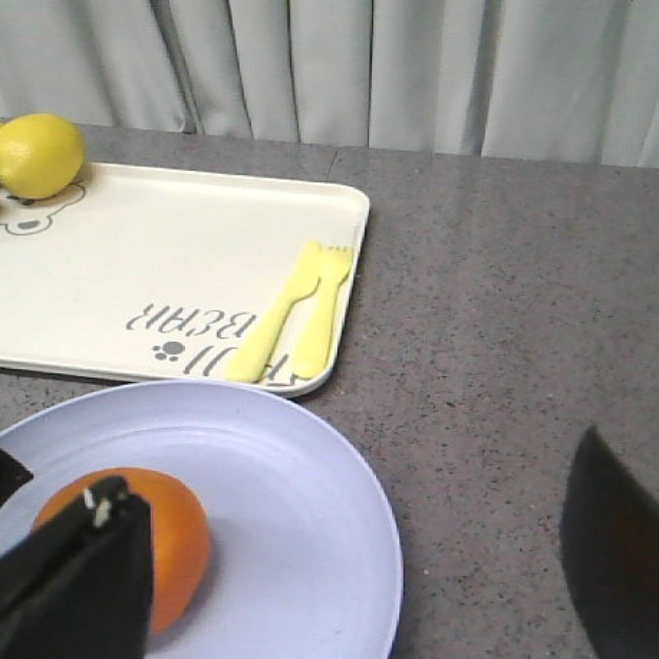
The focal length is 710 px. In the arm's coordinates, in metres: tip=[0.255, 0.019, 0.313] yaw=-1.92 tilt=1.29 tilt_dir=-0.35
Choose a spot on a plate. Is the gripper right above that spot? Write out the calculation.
Plate: at (295, 606)
Spot straight below the gripper: below the picture
Gap right in the picture ~ -0.026 m
Gap up in the picture ~ 0.107 m
Picture right, in the arm's axes = (cos(yaw), sin(yaw)) = (cos(-1.92), sin(-1.92)) = (-0.342, -0.940)
Picture up, in the arm's axes = (-sin(yaw), cos(yaw)) = (0.940, -0.342)
Move = gap right * picture right + gap up * picture up = -0.026 * (-0.342, -0.940) + 0.107 * (0.940, -0.342) = (0.109, -0.012) m
Target = tip + move = (0.255, 0.019) + (0.109, -0.012) = (0.364, 0.007) m
Length of the move = sqrt(0.109**2 + (-0.012)**2) = 0.110 m
Lined up (within 0.02 m)? 0.110 >= 0.02, so no
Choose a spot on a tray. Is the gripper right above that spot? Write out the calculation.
Tray: at (135, 276)
Spot straight below the gripper: below the picture
Gap right in the picture ~ -0.155 m
Gap up in the picture ~ 0.364 m
Picture right, in the arm's axes = (cos(yaw), sin(yaw)) = (cos(-1.92), sin(-1.92)) = (-0.342, -0.940)
Picture up, in the arm's axes = (-sin(yaw), cos(yaw)) = (0.940, -0.342)
Move = gap right * picture right + gap up * picture up = -0.155 * (-0.342, -0.940) + 0.364 * (0.940, -0.342) = (0.395, 0.021) m
Target = tip + move = (0.255, 0.019) + (0.395, 0.021) = (0.650, 0.040) m
Length of the move = sqrt(0.395**2 + 0.021**2) = 0.396 m
Lined up (within 0.02 m)? 0.396 >= 0.02, so no
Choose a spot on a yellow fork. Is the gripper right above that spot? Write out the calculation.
Yellow fork: at (310, 355)
Spot straight below the gripper: below the picture
Gap right in the picture ~ -0.024 m
Gap up in the picture ~ 0.274 m
Picture right, in the arm's axes = (cos(yaw), sin(yaw)) = (cos(-1.92), sin(-1.92)) = (-0.342, -0.940)
Picture up, in the arm's axes = (-sin(yaw), cos(yaw)) = (0.940, -0.342)
Move = gap right * picture right + gap up * picture up = -0.024 * (-0.342, -0.940) + 0.274 * (0.940, -0.342) = (0.266, -0.071) m
Target = tip + move = (0.255, 0.019) + (0.266, -0.071) = (0.521, -0.052) m
Length of the move = sqrt(0.266**2 + (-0.071)**2) = 0.275 m
Lined up (within 0.02 m)? 0.275 >= 0.02, so no
